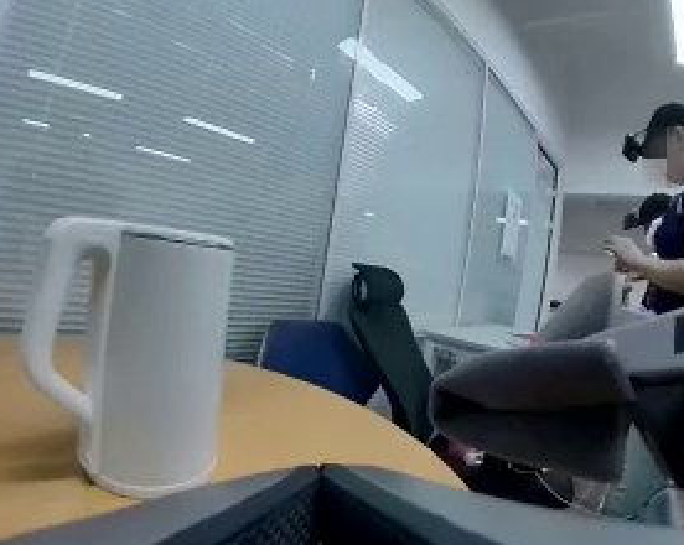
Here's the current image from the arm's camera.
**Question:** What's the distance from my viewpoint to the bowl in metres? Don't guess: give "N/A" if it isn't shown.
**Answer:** N/A

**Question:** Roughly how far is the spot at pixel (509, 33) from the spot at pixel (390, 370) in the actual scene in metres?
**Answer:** Around 2.71 meters

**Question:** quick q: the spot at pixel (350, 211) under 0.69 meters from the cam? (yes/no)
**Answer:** No

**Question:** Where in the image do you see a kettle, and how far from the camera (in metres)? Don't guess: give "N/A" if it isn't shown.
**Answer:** (137, 355), 0.29 meters

